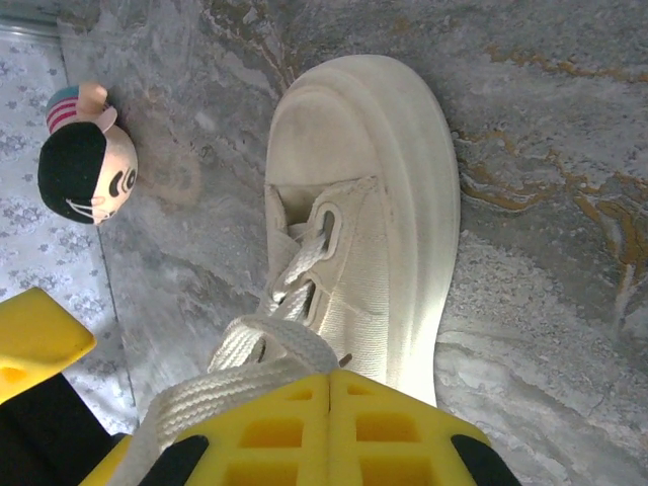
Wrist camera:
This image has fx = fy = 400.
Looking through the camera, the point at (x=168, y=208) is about 16.4 inches away.
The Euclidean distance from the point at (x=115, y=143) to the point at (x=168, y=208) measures 3.3 inches.
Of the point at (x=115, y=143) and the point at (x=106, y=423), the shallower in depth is the point at (x=115, y=143).
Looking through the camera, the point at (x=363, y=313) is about 6.2 inches away.
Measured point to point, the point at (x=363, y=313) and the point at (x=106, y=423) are 29.6 inches apart.
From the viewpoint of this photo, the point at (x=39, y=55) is 25.4 inches away.
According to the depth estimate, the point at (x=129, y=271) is 22.6 inches from the camera.
